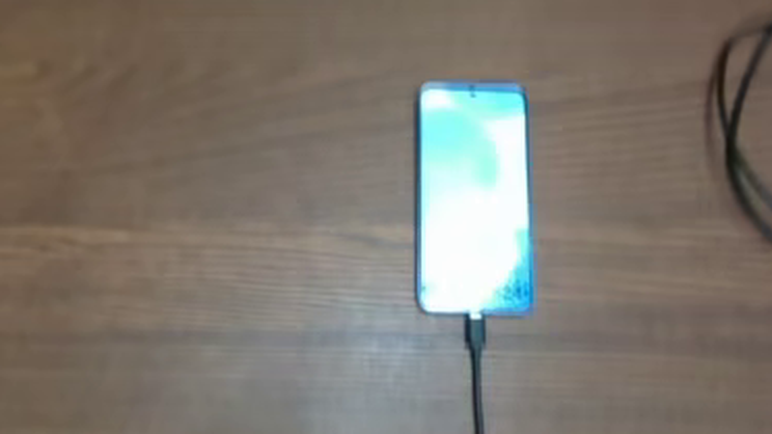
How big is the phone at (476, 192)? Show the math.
Actual size ≈ 16.1 cm
Edges: (476, 82), (476, 312)
Size in pixels = 312 − 82 = 230 px
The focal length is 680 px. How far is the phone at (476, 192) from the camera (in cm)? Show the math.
Depth = focal length × actual size / size in pixels = 680 × 16.1 / 230 = 47.6 cm
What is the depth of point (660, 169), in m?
0.46
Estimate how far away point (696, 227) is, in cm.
45.8
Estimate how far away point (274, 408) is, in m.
0.43
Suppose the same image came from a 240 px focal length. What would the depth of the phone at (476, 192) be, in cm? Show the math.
Depth = focal length × actual size / size in pixels = 240 × 16.1 / 230 = 16.8 cm
